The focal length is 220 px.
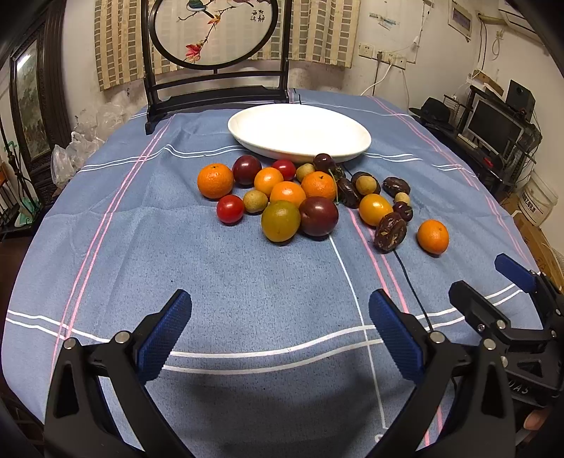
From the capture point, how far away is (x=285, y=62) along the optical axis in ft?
1.337

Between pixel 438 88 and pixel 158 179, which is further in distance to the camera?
pixel 438 88

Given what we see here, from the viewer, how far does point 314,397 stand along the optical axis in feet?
0.389

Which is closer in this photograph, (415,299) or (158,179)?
(415,299)

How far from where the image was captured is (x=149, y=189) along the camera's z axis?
9.93 inches

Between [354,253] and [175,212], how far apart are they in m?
0.207

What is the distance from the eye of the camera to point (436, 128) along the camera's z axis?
0.963 m

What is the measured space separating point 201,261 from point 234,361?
0.324ft

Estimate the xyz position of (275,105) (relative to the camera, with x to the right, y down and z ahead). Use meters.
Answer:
(-0.009, -0.281, 0.424)

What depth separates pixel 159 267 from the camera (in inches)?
7.42

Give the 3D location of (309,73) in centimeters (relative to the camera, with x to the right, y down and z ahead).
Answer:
(16.8, -89.0, 97.6)

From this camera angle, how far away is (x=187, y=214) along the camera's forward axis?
23.5cm

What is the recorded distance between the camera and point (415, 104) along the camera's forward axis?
3.540 feet

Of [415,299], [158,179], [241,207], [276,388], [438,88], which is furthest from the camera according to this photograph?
[438,88]

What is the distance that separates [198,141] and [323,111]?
0.905 feet

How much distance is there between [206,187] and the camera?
0.239 metres

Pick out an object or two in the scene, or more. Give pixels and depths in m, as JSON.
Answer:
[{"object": "green-yellow fruit", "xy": [280, 220], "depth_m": 0.196}, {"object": "dark plum", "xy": [318, 216], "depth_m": 0.205}, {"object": "red tomato", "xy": [230, 209], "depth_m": 0.219}]

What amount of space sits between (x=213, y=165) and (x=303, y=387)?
0.248m
